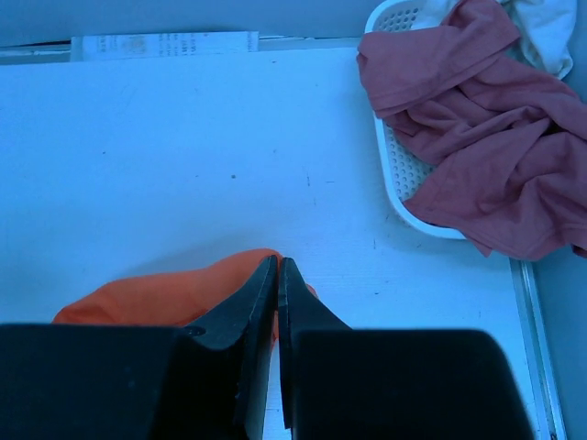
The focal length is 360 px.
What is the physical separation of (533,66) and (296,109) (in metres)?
0.323

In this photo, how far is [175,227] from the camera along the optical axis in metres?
0.525

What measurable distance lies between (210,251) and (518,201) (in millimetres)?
406

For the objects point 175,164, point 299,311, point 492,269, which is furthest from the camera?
point 175,164

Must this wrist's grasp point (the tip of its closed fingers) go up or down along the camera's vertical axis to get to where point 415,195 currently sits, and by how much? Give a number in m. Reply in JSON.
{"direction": "up", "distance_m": 0.058}

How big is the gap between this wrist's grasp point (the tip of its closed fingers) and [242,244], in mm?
374

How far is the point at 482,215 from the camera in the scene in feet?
1.533

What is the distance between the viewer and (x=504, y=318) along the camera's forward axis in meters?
0.486

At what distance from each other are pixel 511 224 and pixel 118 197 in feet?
1.747

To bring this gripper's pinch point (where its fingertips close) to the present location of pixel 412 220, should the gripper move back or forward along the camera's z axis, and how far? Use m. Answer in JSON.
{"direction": "forward", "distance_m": 0.281}

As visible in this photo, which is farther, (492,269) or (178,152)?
(178,152)

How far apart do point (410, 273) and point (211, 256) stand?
0.927ft

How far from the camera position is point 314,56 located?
58.6 centimetres

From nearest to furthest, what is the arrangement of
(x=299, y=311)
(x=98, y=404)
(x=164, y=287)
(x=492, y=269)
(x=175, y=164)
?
(x=98, y=404) < (x=299, y=311) < (x=164, y=287) < (x=492, y=269) < (x=175, y=164)

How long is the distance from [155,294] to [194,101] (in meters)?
0.316

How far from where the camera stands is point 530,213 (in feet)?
1.374

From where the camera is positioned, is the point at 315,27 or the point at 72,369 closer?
the point at 72,369

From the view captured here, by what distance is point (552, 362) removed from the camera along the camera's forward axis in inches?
19.04

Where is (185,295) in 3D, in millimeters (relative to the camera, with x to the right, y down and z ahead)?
(-125, 81, 416)

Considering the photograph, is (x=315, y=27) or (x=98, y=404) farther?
(x=315, y=27)

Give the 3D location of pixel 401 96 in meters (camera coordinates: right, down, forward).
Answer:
(0.132, -0.159, 0.440)

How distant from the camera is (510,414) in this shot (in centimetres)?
2.9

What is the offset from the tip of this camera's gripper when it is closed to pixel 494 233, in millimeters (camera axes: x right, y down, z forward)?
(241, -8, 266)

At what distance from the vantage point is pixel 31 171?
551 millimetres

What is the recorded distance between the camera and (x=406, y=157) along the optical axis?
0.536 metres

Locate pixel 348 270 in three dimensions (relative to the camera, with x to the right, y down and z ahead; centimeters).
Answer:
(7.6, 6.4, 50.5)

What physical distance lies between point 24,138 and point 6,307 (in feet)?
0.859
